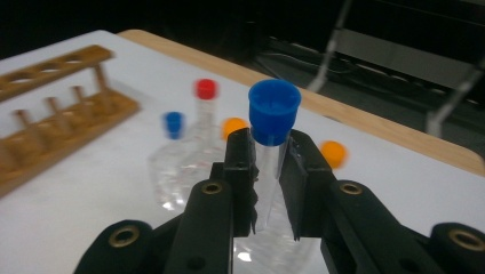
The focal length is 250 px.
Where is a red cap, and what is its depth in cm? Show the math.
Position in the image: (206, 85)
Edges: (196, 89), (216, 89)
Apparent span = 216 - 196 = 20 px
Physical span ≈ 1.8 cm
Depth = focal length * physical span / apparent span = 250 * 1.8 / 20 = 22.5 cm
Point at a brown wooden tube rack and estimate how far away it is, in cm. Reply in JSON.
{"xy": [50, 137], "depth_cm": 29.9}
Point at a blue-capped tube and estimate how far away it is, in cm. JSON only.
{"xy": [275, 97], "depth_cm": 6.6}
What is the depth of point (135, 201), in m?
0.268
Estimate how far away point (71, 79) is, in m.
0.421
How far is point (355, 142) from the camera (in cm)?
38.0
